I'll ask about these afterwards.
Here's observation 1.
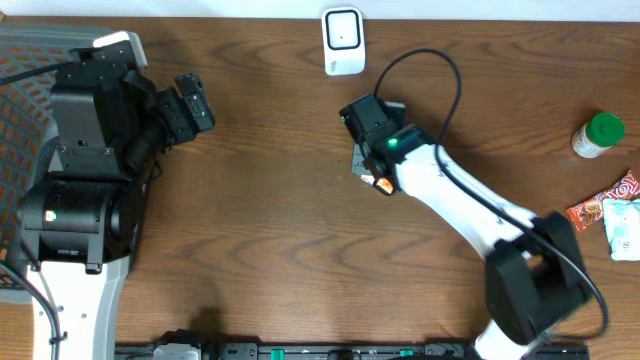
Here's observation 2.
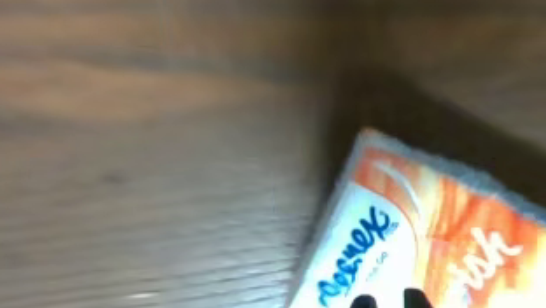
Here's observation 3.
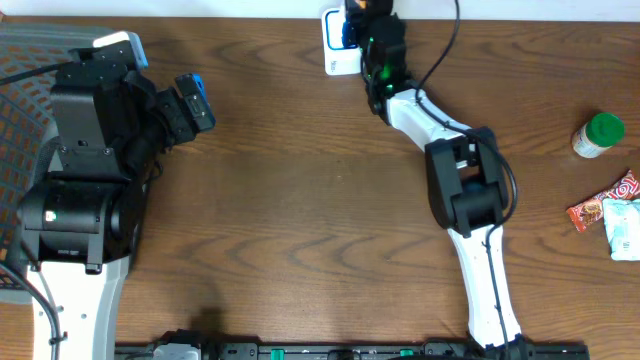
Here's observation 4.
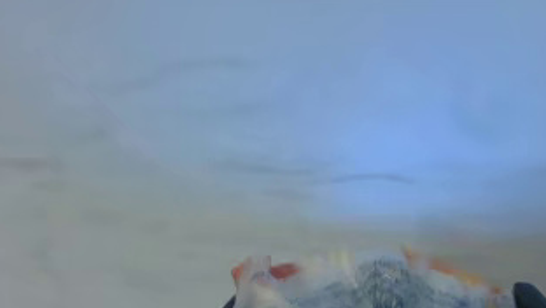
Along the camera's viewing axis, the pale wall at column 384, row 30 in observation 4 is 6.1 inches out.
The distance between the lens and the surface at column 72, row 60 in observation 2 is 6.9 inches.
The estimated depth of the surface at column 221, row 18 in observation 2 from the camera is 6.6 inches.
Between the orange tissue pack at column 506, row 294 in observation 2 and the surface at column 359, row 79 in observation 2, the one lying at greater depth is the surface at column 359, row 79 in observation 2.
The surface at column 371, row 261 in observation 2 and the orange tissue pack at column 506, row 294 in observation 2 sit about 1.3 inches from each other.
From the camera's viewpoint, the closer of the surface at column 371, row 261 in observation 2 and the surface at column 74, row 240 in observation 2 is the surface at column 371, row 261 in observation 2.
